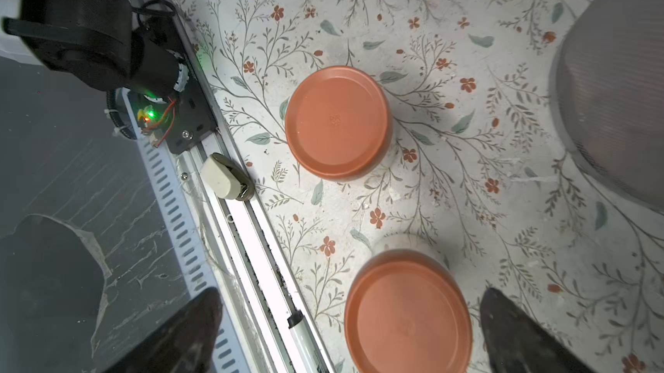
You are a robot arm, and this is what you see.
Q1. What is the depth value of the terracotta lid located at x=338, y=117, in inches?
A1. ~7.7 in

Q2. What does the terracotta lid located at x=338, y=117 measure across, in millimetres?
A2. ~82 mm

